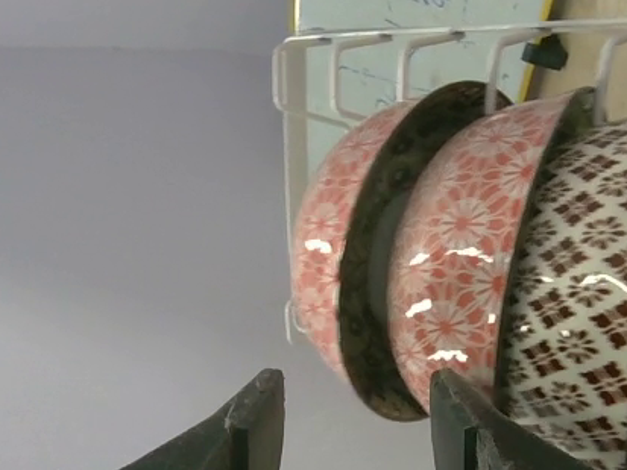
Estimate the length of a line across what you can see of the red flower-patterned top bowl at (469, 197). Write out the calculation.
True span: about 8.4 cm
Edges: (414, 394), (520, 105)
Apparent span = sqrt((520 - 414)^2 + (394 - 105)^2) = 308 px
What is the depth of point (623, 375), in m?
0.118
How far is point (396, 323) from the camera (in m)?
0.162
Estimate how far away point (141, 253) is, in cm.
61.5
